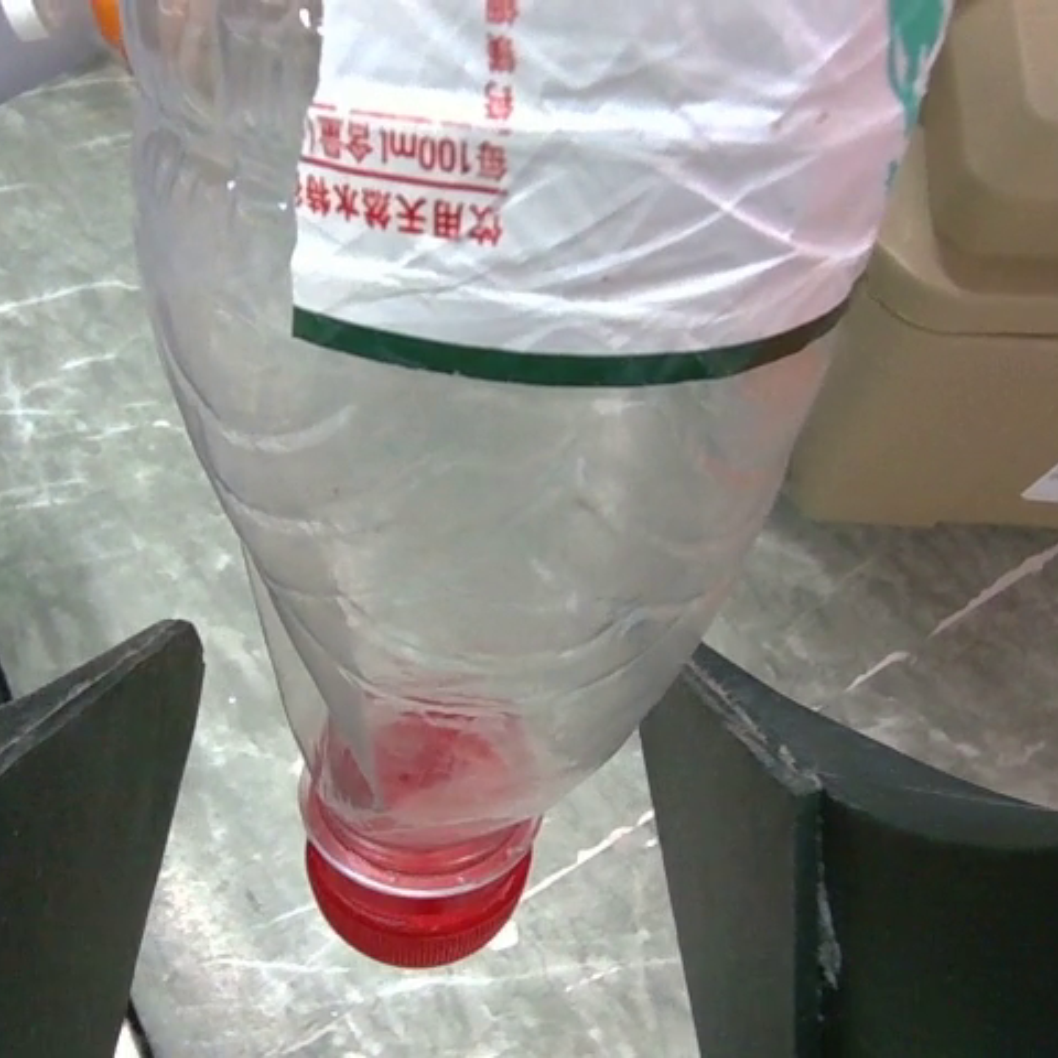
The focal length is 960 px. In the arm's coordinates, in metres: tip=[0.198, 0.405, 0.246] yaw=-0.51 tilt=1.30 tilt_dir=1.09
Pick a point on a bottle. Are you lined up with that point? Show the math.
Bottle: at (503, 247)
Spot straight below the gripper: (416, 644)
Offset right in the picture ~ 0.021 m
Offset up in the picture ~ -0.003 m
Picture right, in the arm's axes = (cos(yaw), sin(yaw)) = (cos(-0.51), sin(-0.51)) = (0.873, -0.488)
Picture up, in the arm's axes = (-sin(yaw), cos(yaw)) = (0.488, 0.873)
Move = offset right * picture right + offset up * picture up = 0.021 * (0.873, -0.488) + (-0.003) * (0.488, 0.873) = (0.017, -0.013) m
New position = tip + move = (0.198, 0.405) + (0.017, -0.013) = (0.215, 0.392) m
Distance to move = sqrt(0.017**2 + (-0.013)**2) = 0.021 m
Lined up (within 0.02 m)? 0.021 >= 0.02, so no
